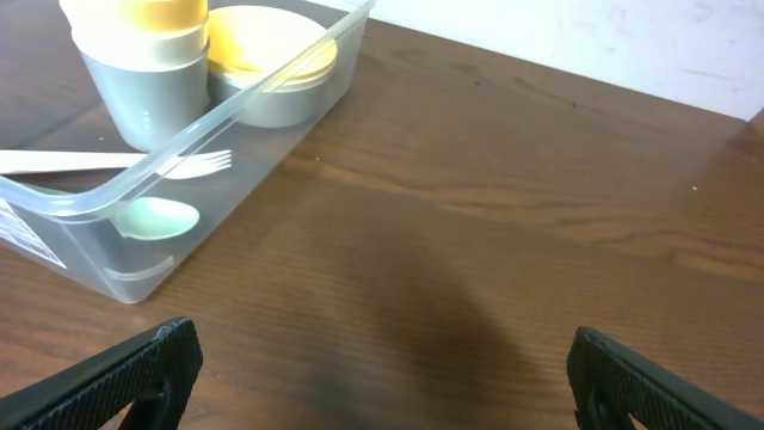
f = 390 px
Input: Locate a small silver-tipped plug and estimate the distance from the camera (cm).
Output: I'd need a view that shows the small silver-tipped plug, and this one doesn't.
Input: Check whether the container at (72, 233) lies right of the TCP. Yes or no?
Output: No.
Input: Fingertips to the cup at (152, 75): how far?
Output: The gap is 22.2 cm.
